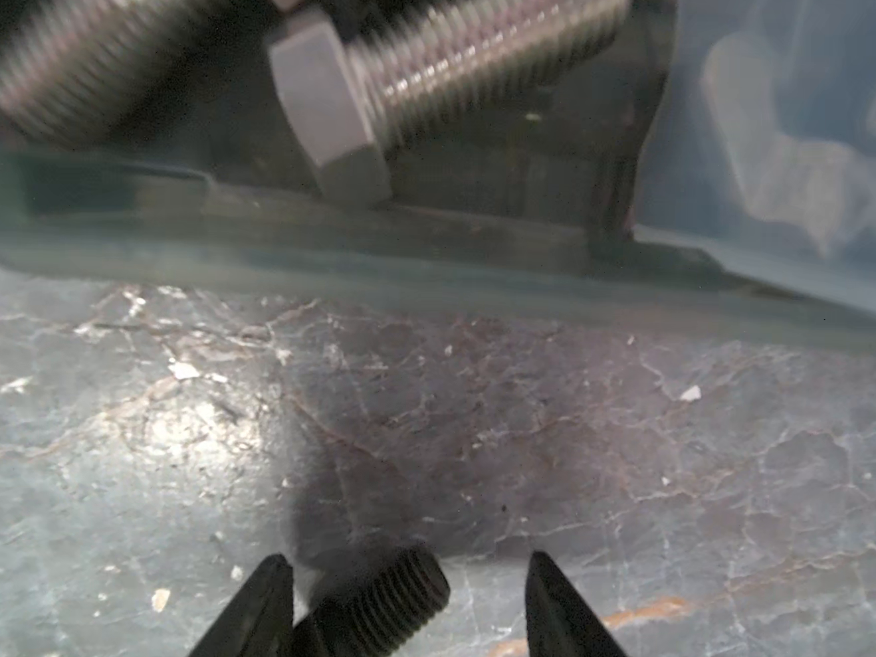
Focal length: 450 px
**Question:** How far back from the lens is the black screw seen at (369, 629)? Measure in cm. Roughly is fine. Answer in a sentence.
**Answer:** From where the picture was taken, the black screw seen at (369, 629) is about 10 cm away.

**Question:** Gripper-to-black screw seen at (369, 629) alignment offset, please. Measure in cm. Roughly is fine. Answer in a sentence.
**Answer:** Pointing the fingers straight at the black screw seen at (369, 629) calls for a shift of 1 cm left and 1 cm down.

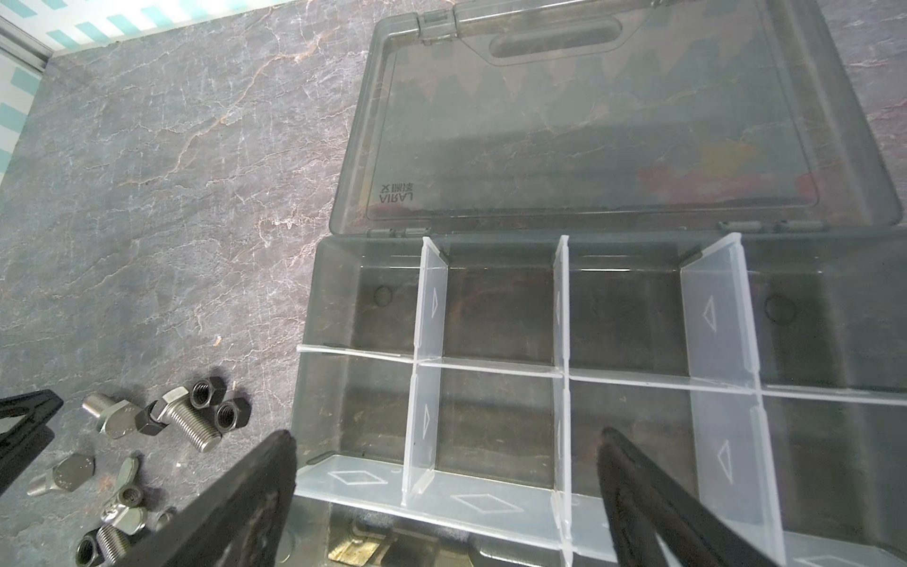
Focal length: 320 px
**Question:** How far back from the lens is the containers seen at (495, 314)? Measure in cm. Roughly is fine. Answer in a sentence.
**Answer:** From where the picture was taken, the containers seen at (495, 314) are about 21 cm away.

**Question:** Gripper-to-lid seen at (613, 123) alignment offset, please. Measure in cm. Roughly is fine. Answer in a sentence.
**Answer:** Pointing the fingers straight at the lid seen at (613, 123) calls for a shift of 12 cm right and 7 cm up.

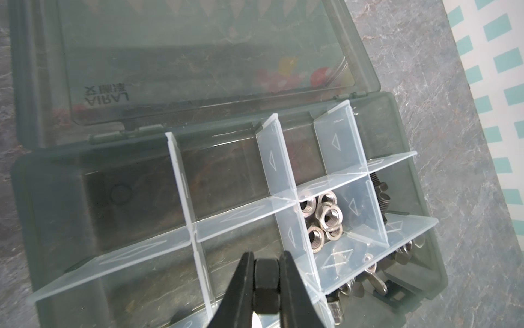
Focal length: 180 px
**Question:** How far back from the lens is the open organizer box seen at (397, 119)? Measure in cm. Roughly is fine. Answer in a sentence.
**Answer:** From where the picture was taken, the open organizer box seen at (397, 119) is about 20 cm away.

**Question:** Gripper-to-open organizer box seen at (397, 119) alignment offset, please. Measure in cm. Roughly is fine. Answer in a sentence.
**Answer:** Pointing the fingers straight at the open organizer box seen at (397, 119) calls for a shift of 14 cm right and 4 cm up.

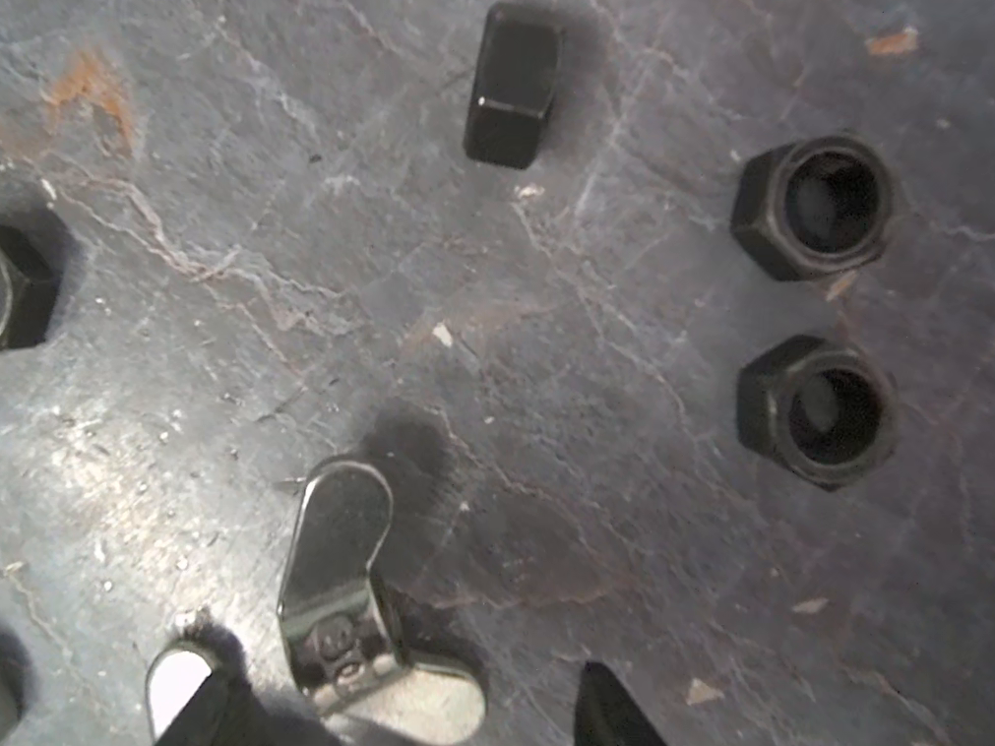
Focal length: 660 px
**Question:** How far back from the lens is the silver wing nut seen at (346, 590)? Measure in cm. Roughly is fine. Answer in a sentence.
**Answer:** From where the picture was taken, the silver wing nut seen at (346, 590) is about 11 cm away.

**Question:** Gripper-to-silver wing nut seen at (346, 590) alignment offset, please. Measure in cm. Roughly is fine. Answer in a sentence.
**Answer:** Pointing the fingers straight at the silver wing nut seen at (346, 590) calls for a shift of 1 cm left and 0 cm up.

